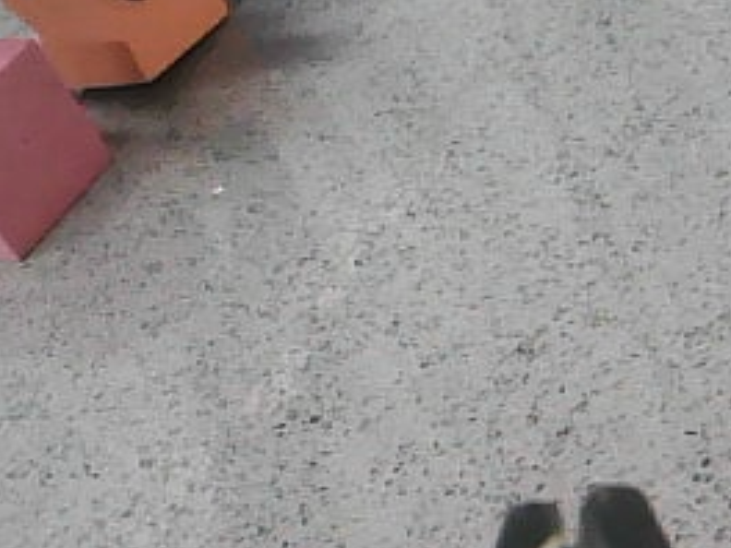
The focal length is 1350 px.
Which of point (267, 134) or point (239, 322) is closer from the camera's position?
point (239, 322)

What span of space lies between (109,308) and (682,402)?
23.1cm

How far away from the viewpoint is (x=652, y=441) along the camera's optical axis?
328 mm

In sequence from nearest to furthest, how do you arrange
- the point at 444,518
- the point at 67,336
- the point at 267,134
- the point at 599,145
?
the point at 444,518
the point at 599,145
the point at 67,336
the point at 267,134

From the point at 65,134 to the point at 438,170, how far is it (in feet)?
0.53

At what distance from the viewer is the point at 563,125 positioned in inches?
17.66

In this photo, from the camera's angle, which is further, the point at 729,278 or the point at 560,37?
the point at 560,37

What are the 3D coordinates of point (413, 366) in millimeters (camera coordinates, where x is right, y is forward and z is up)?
(14, 392, -27)

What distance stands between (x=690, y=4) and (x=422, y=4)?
0.430ft

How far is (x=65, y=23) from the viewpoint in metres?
0.59

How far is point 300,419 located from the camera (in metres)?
0.40

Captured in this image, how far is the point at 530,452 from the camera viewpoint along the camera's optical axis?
0.34 meters

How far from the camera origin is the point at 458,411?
0.37m

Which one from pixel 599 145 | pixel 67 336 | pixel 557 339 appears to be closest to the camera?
pixel 557 339

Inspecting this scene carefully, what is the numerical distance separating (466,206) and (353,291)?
0.05 metres

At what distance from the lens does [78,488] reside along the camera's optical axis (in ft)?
1.39

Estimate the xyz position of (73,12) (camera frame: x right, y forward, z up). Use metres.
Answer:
(-0.118, 0.581, 0.108)

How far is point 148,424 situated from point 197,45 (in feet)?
0.81

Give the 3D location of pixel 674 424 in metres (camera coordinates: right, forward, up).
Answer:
(0.076, 0.328, -0.037)

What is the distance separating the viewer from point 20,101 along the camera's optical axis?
1.735 feet

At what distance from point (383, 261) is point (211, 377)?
2.50 inches

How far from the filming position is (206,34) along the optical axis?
2.064 ft

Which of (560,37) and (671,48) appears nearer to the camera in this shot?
(671,48)
